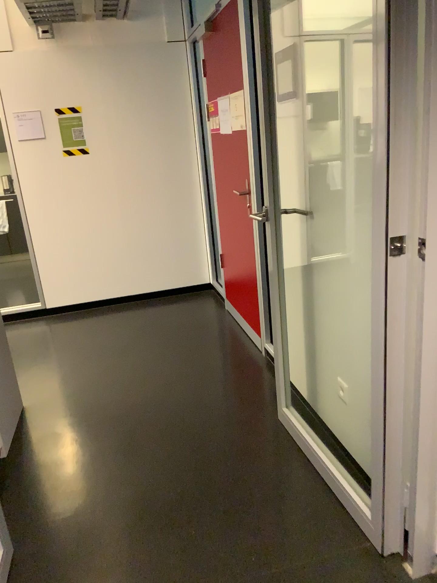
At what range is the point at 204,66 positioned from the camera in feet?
10.9

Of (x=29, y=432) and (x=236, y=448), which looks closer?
(x=236, y=448)

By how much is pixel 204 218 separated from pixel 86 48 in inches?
65.4

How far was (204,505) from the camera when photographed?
1.90m

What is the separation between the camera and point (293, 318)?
2473 mm

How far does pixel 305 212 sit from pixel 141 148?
2390 mm

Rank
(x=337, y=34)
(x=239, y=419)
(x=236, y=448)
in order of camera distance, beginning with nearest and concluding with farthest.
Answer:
(x=337, y=34) < (x=236, y=448) < (x=239, y=419)

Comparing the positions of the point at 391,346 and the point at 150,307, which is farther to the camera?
the point at 150,307

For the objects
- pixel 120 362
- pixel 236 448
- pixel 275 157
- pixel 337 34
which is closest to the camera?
pixel 337 34

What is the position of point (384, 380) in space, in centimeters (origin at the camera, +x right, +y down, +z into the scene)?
(50, 28, 145)

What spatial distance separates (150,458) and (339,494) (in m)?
0.86

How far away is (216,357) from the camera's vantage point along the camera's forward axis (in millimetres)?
3180

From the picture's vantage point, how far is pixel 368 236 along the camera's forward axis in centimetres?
159

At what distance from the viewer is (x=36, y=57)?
12.3 feet

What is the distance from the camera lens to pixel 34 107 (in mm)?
3850

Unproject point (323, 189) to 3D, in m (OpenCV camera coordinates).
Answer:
(0.41, -0.38, 1.89)

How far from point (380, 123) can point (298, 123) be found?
860mm

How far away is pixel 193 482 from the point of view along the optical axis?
2037mm

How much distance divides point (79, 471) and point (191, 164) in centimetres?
288

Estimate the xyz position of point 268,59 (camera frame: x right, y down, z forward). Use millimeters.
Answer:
(204, -901, 1933)

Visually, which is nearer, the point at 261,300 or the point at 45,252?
the point at 261,300

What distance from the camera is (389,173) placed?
49.8 inches

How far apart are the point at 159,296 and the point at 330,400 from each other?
261 cm
